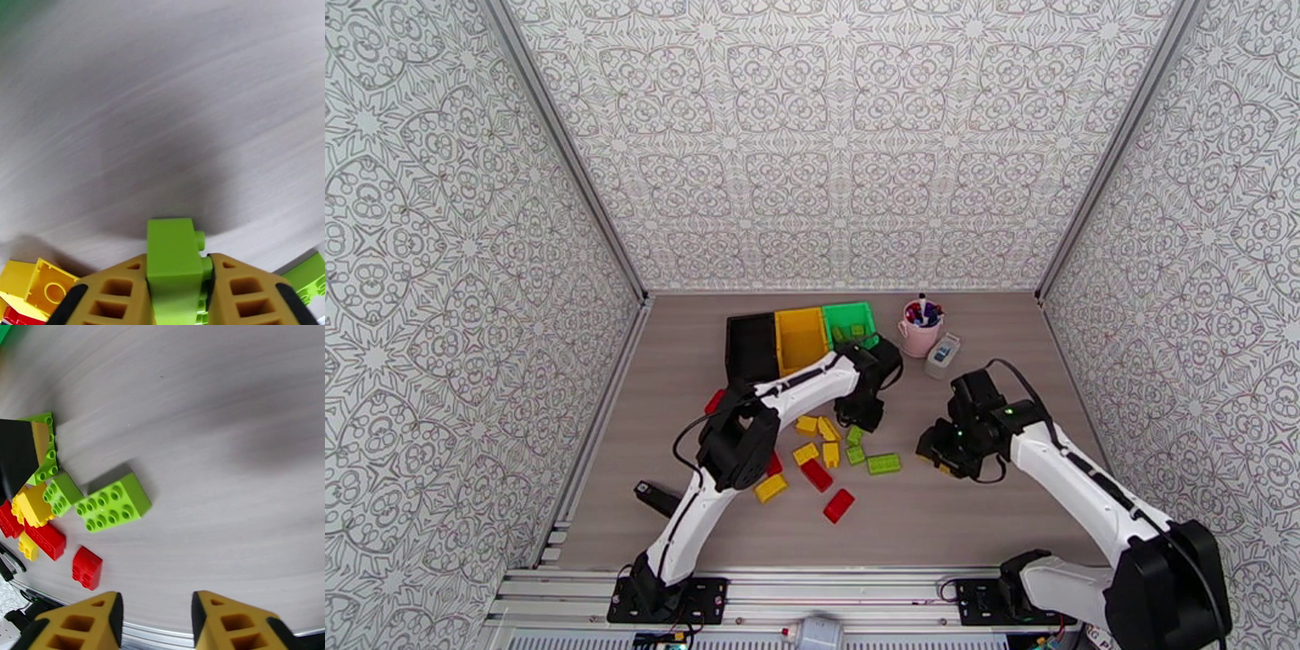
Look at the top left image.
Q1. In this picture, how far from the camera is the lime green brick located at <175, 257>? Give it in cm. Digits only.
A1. 7.4

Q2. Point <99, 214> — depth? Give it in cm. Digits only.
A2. 9.1

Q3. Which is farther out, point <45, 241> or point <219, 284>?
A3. point <45, 241>

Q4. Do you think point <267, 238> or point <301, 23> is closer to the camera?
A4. point <301, 23>

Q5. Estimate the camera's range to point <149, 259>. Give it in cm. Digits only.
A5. 7.2

